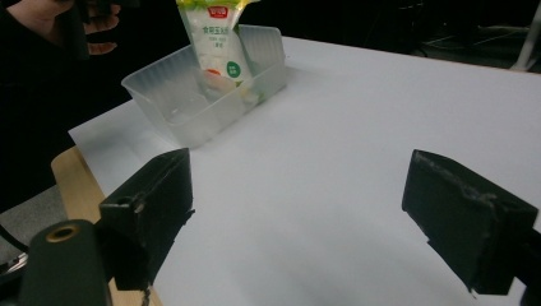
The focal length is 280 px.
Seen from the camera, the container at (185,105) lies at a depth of 0.493 m.
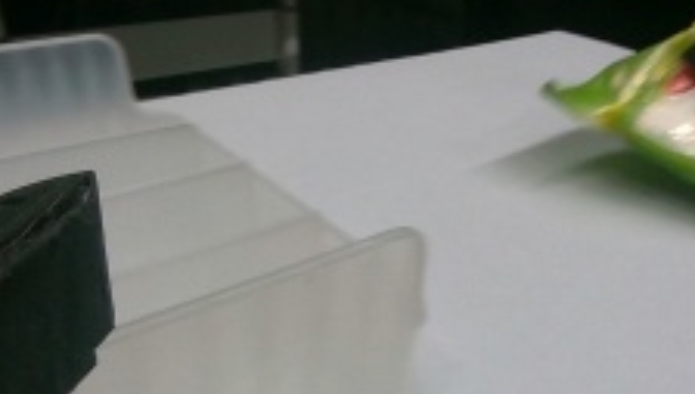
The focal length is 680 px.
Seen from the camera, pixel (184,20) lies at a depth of 1.868 m.
